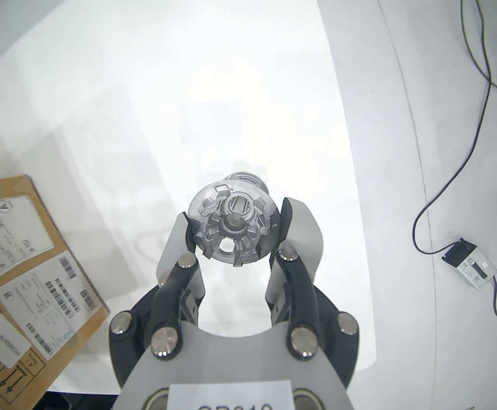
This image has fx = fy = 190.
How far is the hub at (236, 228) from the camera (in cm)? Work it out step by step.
Actual span ≈ 5.1 cm
Endpoints: (215, 182), (253, 262)
Span in the image = √((253 − 215)² + (262 − 182)²) = 89 px
Depth = focal length × actual span / span in the image = 190 × 5.1 / 89 = 10.9 cm
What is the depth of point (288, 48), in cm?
17.0
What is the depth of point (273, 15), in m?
0.163
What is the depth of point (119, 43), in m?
0.179
